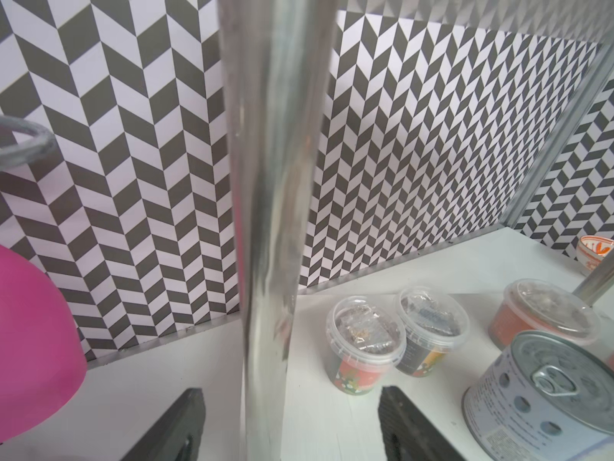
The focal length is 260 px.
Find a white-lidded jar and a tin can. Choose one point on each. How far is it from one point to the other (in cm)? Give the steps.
White-lidded jar: at (435, 317), depth ≈ 25.1 cm
Tin can: at (545, 404), depth ≈ 18.3 cm
Gap in the image plane ≈ 5.7 cm
Depth gap = 25.1 - 18.3 = 6.8 cm
Straight-line distance = √(gap in the image plane² + depth gap²) = √(5.7² + 6.8²) = 8.9 cm
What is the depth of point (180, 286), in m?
0.348
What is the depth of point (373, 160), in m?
0.393
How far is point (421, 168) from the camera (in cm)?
45.4
